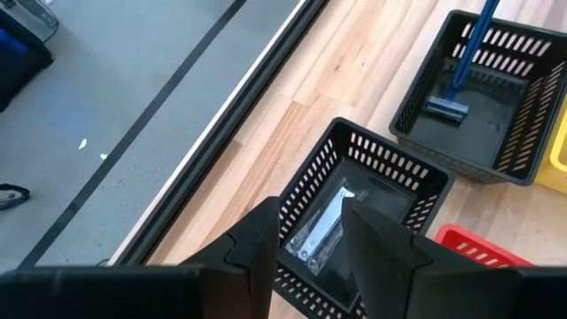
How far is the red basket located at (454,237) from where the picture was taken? 21.6 cm.
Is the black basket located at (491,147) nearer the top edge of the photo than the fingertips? Yes.
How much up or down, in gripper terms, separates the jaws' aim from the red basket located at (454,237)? 7.2 cm down.
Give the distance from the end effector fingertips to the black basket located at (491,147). 26.1 cm.
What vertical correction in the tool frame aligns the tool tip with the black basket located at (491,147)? 2.6 cm down.
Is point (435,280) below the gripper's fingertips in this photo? Yes.
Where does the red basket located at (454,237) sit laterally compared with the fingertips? 11.7 cm to the right.
